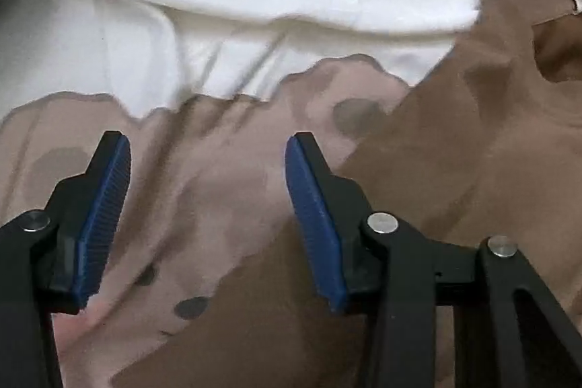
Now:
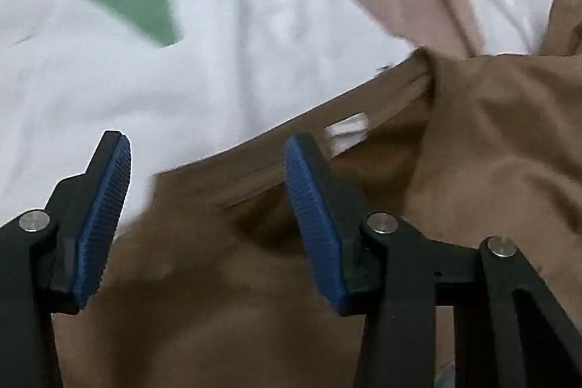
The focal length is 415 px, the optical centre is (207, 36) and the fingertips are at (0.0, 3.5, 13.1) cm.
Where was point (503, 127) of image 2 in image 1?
out of view
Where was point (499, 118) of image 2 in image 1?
out of view
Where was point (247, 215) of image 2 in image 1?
[538, 37]
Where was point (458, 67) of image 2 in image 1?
out of view
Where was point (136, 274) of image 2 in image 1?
[488, 59]
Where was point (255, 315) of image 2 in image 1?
[539, 124]
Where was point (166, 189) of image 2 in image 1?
out of view
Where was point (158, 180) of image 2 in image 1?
out of view
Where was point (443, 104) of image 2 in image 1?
out of view
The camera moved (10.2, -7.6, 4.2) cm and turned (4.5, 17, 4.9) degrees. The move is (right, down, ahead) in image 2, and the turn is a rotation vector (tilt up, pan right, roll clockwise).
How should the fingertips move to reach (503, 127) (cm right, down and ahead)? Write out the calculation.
Match in image 1: out of view, so can't triangulate
Estimated depth ≈ 23.4 cm
Right of the camera ≈ 21.0 cm
Down from the camera ≈ 6.5 cm
Offset = (right, down, depth) - fingertips = (21.0, 6.5, 23.4) - (0.0, 3.5, 13.1) = (21.0, 3.0, 10.3) cm
Between the fingers? no
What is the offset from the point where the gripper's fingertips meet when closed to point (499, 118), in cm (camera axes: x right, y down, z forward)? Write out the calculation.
Match in image 1: out of view, so can't triangulate
Estimated depth ≈ 23.5 cm
Right of the camera ≈ 20.5 cm
Down from the camera ≈ 5.8 cm
Offset = (right, down, depth) - fingertips = (20.5, 5.8, 23.5) - (0.0, 3.5, 13.1) = (20.5, 2.3, 10.4) cm
Between the fingers? no
